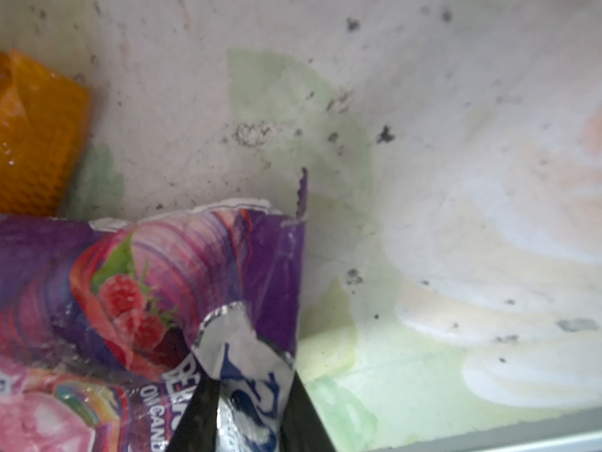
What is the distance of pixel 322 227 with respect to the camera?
86 mm

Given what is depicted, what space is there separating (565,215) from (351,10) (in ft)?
0.223

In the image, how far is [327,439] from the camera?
0.225 ft

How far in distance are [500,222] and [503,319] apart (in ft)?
0.102

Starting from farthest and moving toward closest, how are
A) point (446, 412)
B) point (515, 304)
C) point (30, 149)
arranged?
point (446, 412) > point (515, 304) > point (30, 149)

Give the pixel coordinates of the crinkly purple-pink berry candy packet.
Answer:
(31,307)

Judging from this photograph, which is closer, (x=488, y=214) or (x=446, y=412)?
(x=488, y=214)

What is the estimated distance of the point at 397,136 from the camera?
74 mm

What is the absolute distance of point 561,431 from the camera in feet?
0.388

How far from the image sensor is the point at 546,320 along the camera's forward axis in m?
0.095

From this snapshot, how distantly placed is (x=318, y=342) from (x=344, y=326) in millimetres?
12

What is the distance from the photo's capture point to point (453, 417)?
0.390 feet

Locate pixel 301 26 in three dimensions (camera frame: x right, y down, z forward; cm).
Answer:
(0.0, -4.1, 6.4)

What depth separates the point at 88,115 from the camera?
0.069 meters

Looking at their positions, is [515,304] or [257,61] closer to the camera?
[257,61]

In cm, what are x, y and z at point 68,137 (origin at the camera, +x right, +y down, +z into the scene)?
(-6.4, -2.3, 6.8)

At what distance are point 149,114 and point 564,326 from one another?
5.12 inches

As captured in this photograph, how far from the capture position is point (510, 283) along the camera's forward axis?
90 millimetres
